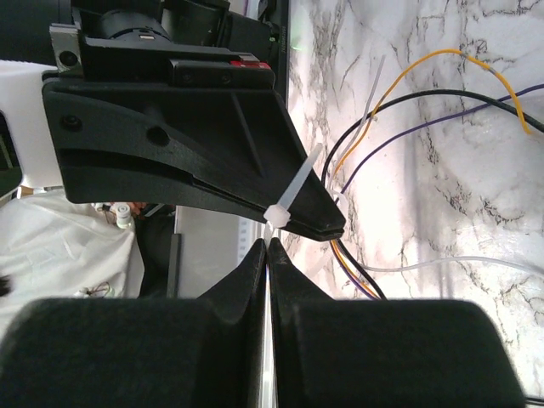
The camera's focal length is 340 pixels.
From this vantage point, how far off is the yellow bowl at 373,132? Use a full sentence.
I'd need a view that shows the yellow bowl, and this one doesn't.
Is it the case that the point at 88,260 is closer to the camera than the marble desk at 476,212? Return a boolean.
False
